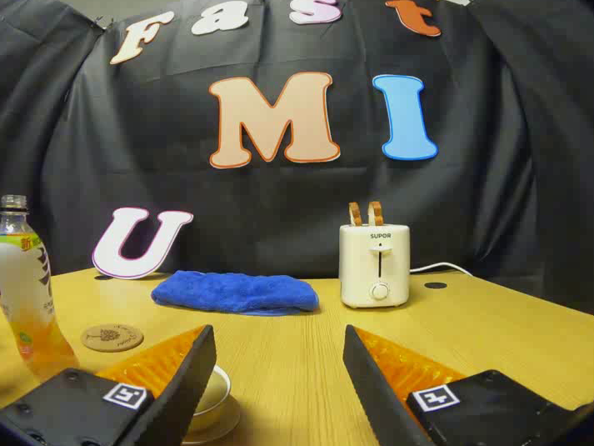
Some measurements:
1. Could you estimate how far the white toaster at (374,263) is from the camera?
~17.7 in
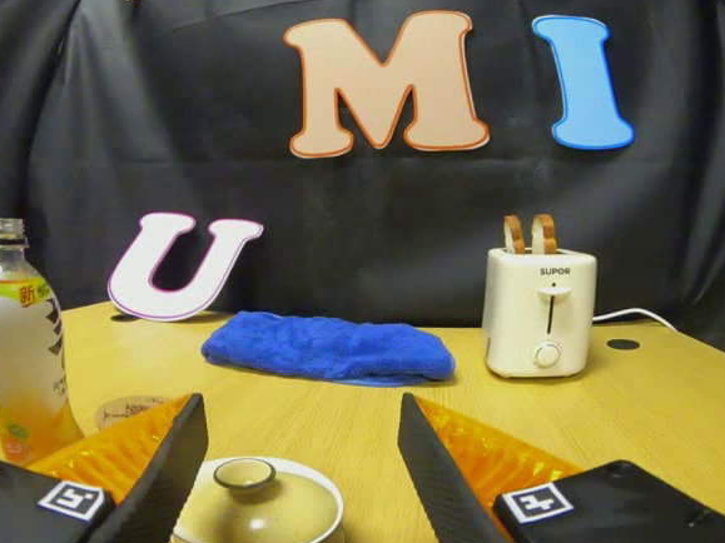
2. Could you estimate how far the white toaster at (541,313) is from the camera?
~17.3 in
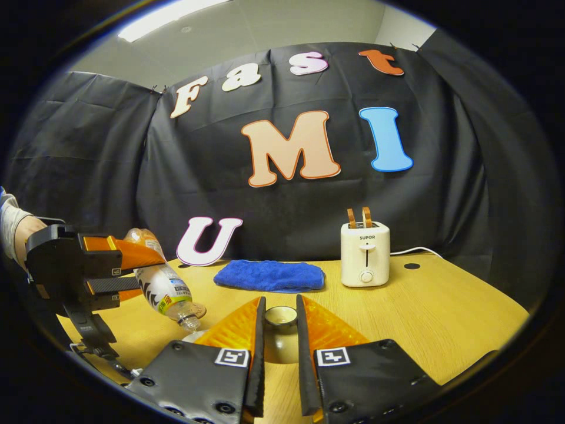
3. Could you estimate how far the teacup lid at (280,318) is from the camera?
~4.6 in
